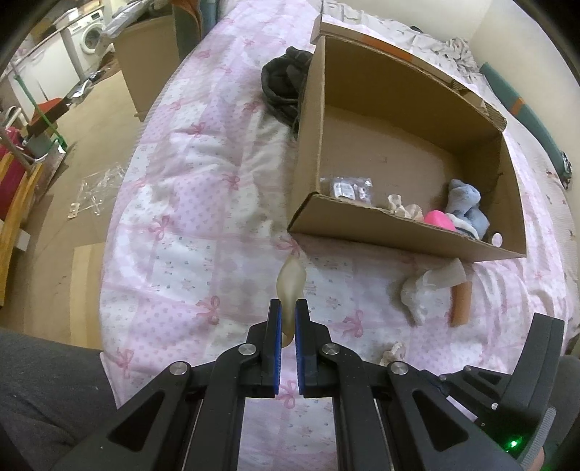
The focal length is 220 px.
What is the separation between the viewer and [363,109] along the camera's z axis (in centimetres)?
23.9

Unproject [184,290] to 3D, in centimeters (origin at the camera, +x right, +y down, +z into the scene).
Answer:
(-8.7, 3.7, 17.3)

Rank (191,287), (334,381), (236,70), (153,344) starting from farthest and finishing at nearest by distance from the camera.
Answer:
(236,70) → (191,287) → (153,344) → (334,381)

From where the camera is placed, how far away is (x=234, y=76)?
26.0 centimetres

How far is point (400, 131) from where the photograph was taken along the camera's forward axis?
0.255m

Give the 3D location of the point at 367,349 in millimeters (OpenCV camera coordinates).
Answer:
(72, 93, 177)

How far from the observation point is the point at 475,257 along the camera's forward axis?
18.6cm

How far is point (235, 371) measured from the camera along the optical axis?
0.204ft

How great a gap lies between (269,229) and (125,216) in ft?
0.529

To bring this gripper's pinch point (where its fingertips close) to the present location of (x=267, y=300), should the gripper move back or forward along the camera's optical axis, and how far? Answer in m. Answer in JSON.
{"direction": "forward", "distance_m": 0.048}

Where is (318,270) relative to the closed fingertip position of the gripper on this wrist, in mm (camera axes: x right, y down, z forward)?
(27, -14, 60)

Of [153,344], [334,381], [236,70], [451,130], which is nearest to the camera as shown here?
[334,381]

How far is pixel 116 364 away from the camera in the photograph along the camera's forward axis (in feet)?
0.423

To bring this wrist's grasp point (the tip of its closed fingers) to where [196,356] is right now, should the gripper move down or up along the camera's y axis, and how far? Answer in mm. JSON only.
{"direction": "down", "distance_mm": 51}

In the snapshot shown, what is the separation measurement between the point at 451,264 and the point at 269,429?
206 millimetres

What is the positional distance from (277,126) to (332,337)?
9.66 inches

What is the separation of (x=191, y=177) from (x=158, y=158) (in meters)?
0.073

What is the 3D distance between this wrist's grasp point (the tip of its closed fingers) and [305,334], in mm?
48

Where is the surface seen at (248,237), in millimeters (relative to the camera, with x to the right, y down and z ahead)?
(-33, -8, 190)

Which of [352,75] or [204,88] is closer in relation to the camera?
[352,75]

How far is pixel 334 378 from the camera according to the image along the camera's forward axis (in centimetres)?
6.4

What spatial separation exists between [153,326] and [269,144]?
223mm

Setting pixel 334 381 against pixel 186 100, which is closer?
pixel 334 381

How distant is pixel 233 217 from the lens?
0.635 ft

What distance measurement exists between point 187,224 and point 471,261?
1.087 feet

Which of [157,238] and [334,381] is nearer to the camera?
[334,381]

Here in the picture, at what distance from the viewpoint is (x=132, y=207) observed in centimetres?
20.2
